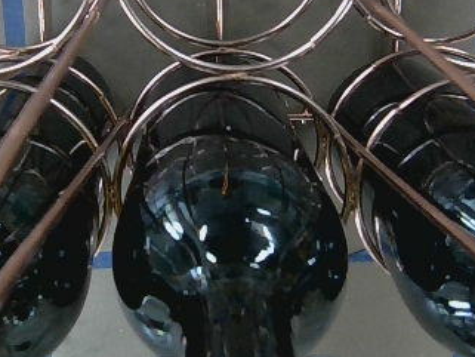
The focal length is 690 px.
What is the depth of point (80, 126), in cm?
24.6
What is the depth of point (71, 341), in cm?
38.8
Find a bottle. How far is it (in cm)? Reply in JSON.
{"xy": [231, 251], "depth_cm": 17.3}
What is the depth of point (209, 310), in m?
0.158
